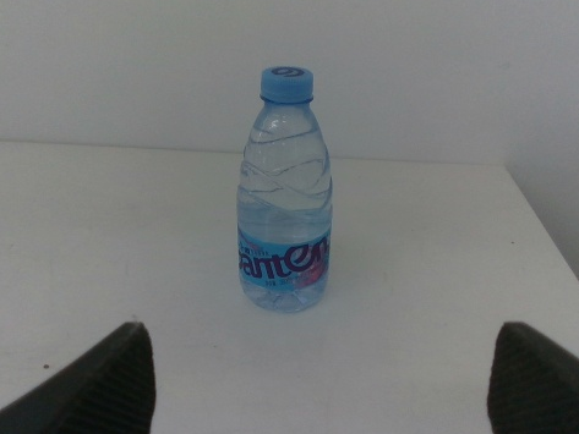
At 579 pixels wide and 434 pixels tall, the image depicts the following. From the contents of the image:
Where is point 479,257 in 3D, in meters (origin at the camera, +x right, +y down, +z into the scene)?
(0.160, 0.034, 0.467)

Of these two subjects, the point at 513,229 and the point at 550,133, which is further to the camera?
the point at 550,133

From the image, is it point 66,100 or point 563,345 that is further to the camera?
point 66,100

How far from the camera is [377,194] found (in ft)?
1.839

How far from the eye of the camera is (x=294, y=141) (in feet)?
1.085

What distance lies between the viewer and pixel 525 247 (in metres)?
0.484

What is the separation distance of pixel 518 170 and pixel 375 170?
6.71 inches

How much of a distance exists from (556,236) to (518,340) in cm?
63.9

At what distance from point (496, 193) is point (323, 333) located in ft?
0.972

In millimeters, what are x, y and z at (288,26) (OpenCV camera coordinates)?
(-1, -197, 573)

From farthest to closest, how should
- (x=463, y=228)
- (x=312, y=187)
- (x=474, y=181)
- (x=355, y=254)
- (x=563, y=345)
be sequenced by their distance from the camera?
1. (x=474, y=181)
2. (x=463, y=228)
3. (x=355, y=254)
4. (x=563, y=345)
5. (x=312, y=187)

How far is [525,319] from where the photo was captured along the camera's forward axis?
397 millimetres

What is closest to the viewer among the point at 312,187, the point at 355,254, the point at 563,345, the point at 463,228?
the point at 312,187

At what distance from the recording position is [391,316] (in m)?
0.395

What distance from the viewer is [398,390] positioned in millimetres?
335

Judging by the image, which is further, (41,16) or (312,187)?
(41,16)

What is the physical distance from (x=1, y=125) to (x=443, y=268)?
1.720 ft

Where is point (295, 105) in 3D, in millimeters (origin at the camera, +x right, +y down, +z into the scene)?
(4, -65, 324)

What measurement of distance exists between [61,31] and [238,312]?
1.274 feet

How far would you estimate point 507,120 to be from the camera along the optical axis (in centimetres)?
60.9

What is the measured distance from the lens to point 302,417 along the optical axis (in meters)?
0.315

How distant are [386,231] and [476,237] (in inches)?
3.17

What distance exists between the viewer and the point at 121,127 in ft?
2.115
